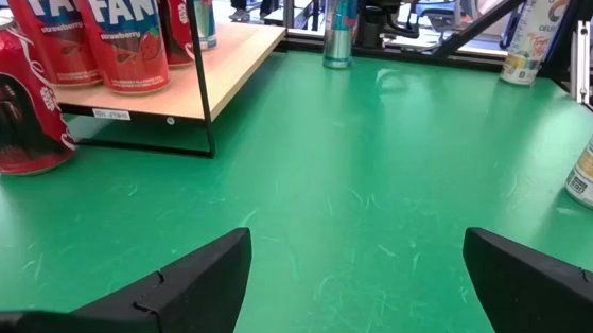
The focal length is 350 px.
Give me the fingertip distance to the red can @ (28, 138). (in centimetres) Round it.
approx 33 cm
